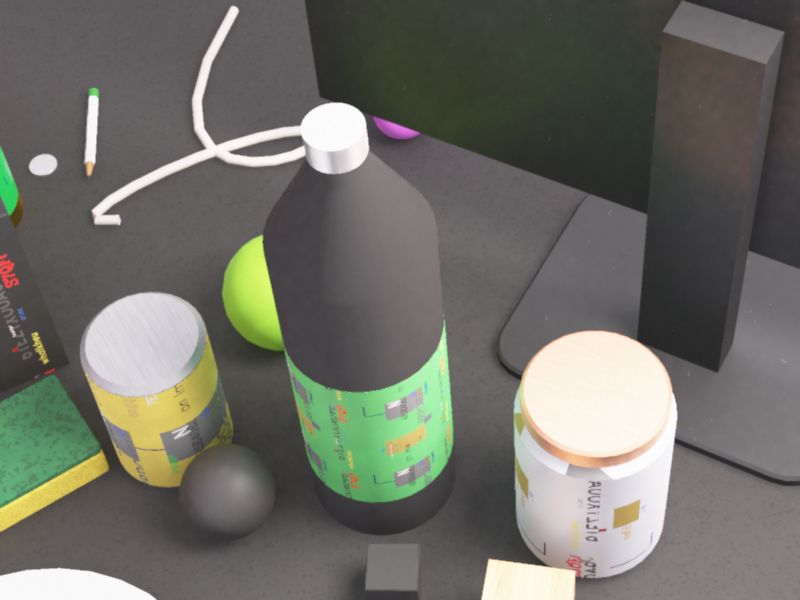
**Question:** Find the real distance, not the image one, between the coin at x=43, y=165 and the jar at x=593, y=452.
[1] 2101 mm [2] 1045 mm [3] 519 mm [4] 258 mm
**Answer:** 3

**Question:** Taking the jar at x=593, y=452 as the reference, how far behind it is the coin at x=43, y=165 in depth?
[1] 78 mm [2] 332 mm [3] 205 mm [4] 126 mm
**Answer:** 2

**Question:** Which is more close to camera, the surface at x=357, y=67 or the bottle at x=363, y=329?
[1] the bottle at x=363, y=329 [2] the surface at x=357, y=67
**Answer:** 1

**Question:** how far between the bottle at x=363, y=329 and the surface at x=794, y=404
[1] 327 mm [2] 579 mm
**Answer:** 1

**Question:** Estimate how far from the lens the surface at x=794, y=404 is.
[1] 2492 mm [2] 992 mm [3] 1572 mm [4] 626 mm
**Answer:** 2

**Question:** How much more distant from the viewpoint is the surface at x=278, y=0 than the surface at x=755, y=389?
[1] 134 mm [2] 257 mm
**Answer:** 2

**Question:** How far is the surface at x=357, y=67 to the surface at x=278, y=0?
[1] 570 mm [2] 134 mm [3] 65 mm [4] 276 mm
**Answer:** 4

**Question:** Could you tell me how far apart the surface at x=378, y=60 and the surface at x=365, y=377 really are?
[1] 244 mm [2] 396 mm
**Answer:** 1

